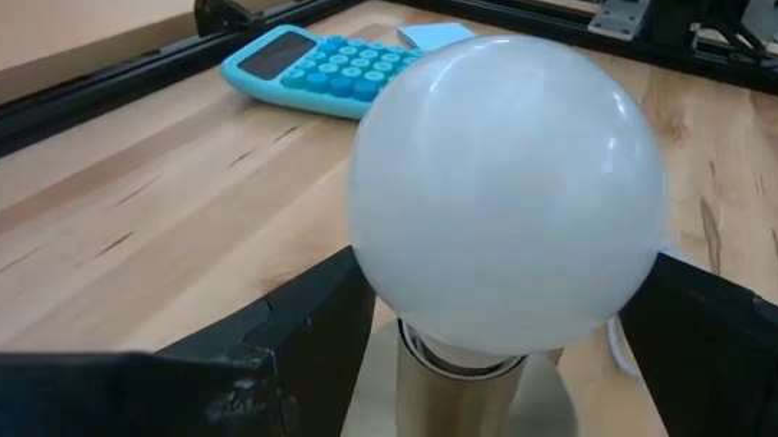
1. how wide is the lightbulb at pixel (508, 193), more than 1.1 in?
yes
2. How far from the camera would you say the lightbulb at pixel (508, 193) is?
2.8 in
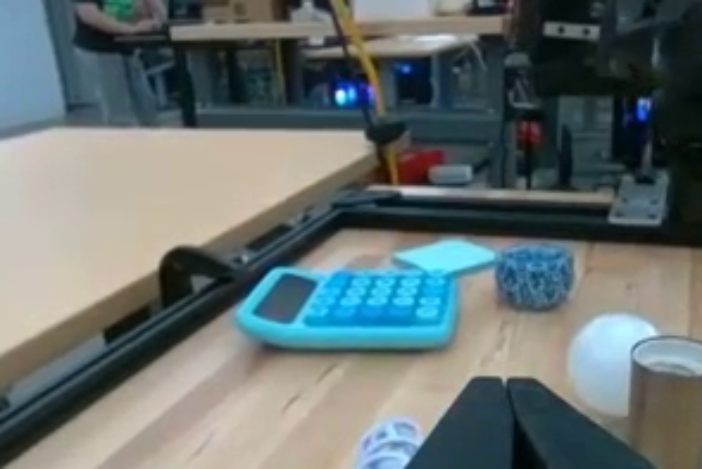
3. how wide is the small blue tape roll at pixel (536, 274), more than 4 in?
no
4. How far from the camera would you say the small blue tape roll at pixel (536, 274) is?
22.6 in
